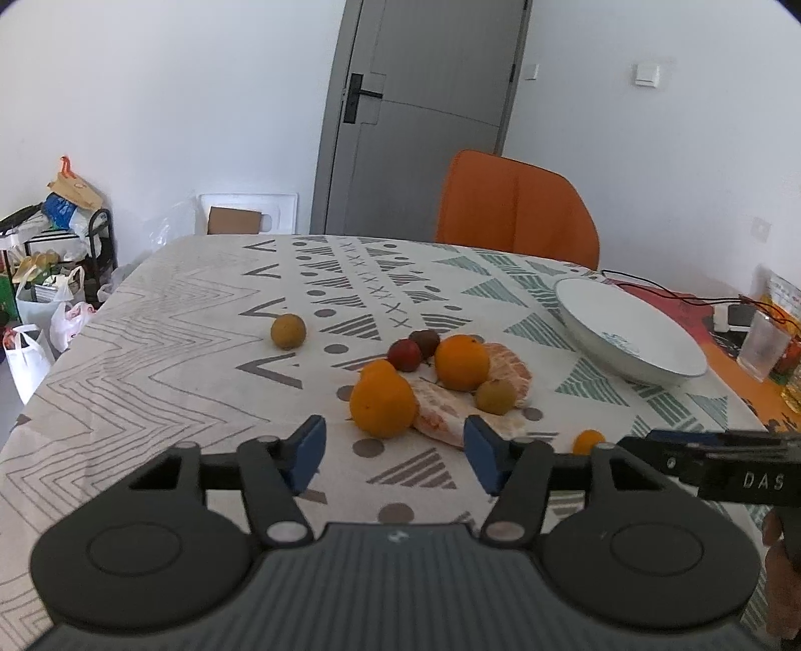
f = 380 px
Input: Before I do anything, I need to know how wide the lone brown fruit at x=288, y=331 is.
Output: About 2.7 cm, judging by the image.
Input: Pick the nearer of the orange chair at x=516, y=206 and the patterned cloth at x=175, y=351.
Output: The patterned cloth is closer.
Input: nearer the camera? the brown-green fruit at x=494, y=396 or the rack at x=102, y=242
Output: It's the brown-green fruit.
Input: In three-dimensional space, how far apart are the rack at x=102, y=242 and the dark red fruit at x=404, y=354?
Output: I get 172.0 cm.
Input: Please estimate how far the patterned cloth at x=175, y=351 lies from the orange chair at x=516, y=206.
Output: Straight line: 82.6 cm.
Input: How far is it from the lone brown fruit at x=288, y=331 over to the brown-green fruit at x=494, y=396?
Output: Close to 15.1 cm.
Input: Estimate how far from the lens the dark red fruit at x=404, y=354 is.
Output: 26.8 cm from the camera.
